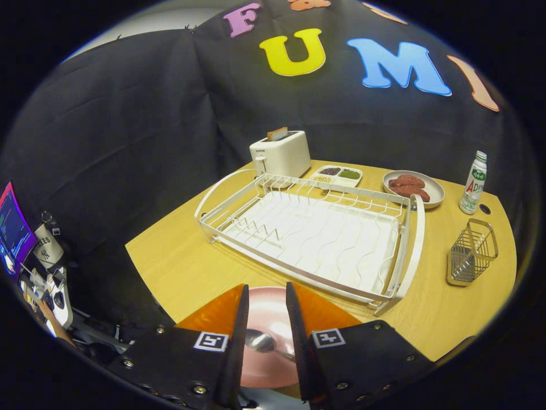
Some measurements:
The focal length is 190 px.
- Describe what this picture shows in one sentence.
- A gripper is held over a pink plate at the edge of a wooden table with a white dish rack, a toaster, a bowl of food, a bottle and a wire basket, in front of black curtains with colourful letters.
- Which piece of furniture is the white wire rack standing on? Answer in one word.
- Table
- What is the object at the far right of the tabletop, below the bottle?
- It is a small metal wire basket.
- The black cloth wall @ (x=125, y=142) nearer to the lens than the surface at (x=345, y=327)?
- no
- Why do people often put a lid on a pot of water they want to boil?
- The lid traps heat, so the water boils faster.
